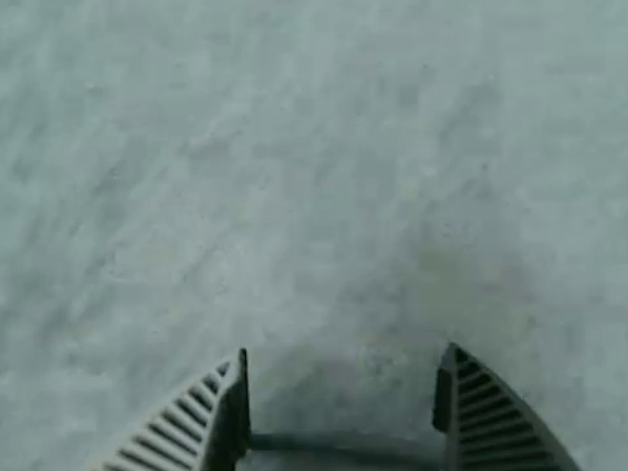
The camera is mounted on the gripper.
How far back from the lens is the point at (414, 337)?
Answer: Depth: 0.182 m.
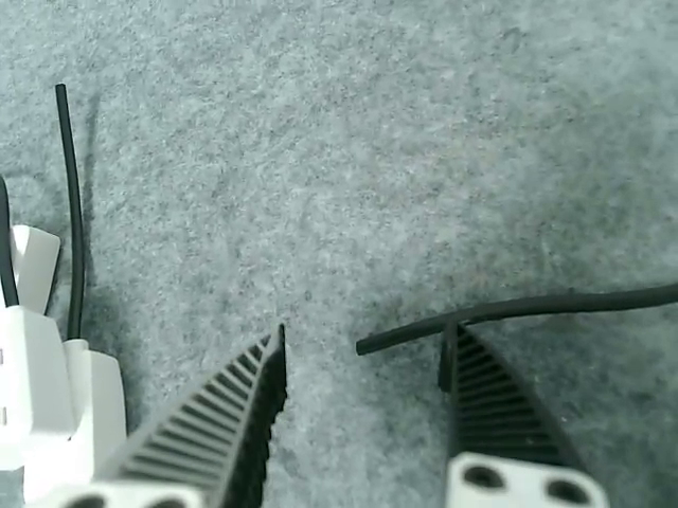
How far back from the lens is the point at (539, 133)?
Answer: Depth: 0.172 m.
